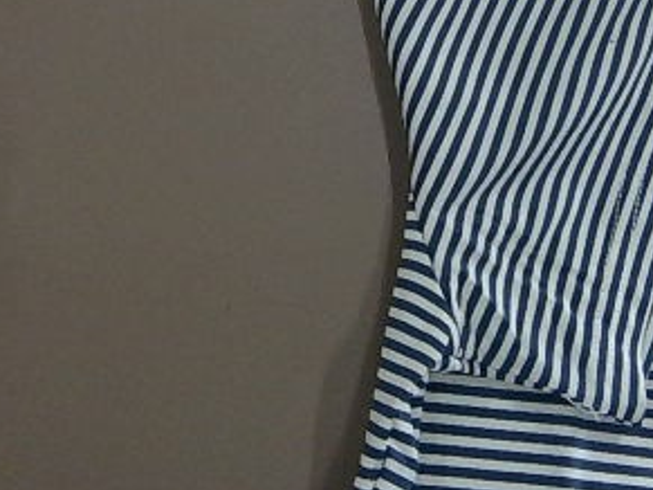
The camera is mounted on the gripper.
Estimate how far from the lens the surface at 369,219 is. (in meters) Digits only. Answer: 0.342
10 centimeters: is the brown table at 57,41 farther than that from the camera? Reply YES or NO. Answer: YES
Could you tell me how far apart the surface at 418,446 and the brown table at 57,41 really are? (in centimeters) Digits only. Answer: 16.9
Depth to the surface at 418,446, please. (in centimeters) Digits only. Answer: 32.9
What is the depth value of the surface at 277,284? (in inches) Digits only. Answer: 13.0
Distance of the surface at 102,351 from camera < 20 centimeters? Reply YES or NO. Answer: NO
